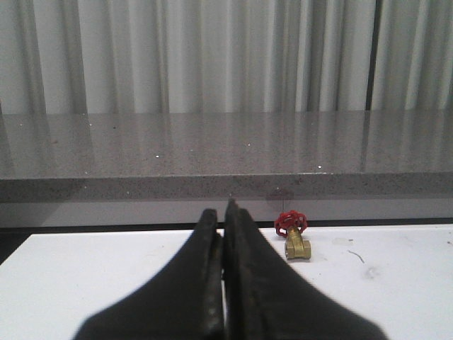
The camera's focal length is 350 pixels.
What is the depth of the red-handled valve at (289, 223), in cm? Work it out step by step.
Actual span ≈ 5.0 cm
Edge pixels: (274, 227), (306, 219)
Span in pixels = √((306 − 274)² + (227 − 219)²) = 33 px
Depth = focal length × actual span ÷ span in pixels = 350 × 5.0 ÷ 33 = 53.0 cm
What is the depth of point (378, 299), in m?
0.413
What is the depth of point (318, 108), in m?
1.182
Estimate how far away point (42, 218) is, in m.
0.581
